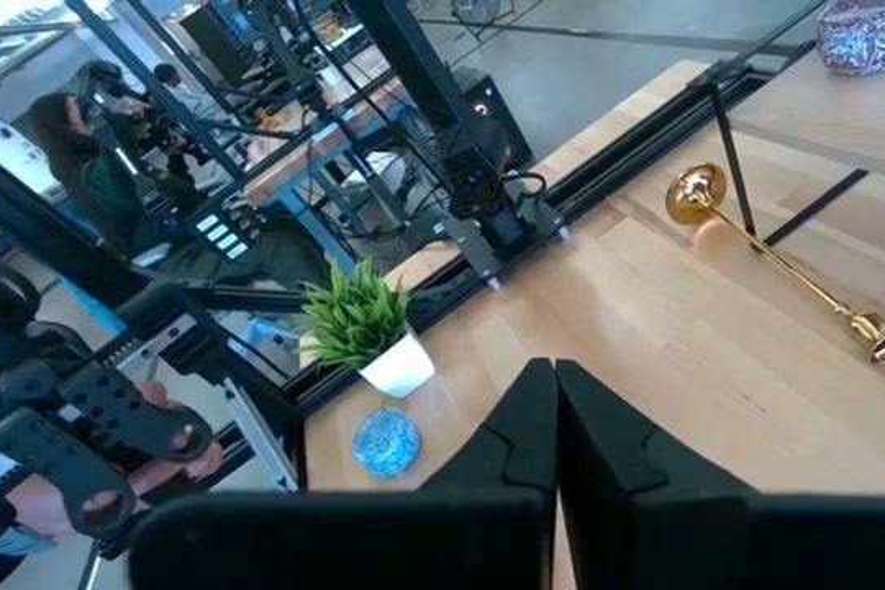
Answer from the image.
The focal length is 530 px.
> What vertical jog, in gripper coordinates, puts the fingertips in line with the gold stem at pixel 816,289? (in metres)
0.094 metres down.
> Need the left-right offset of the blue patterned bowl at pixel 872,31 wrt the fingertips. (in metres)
0.218 metres to the right.
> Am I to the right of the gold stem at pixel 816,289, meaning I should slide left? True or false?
False.
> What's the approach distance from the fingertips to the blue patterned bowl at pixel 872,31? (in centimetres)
27.2 centimetres.
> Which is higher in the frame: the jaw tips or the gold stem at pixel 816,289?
The gold stem at pixel 816,289.
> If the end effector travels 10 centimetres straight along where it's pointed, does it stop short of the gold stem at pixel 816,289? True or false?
True.
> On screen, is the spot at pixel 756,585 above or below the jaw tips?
Below.
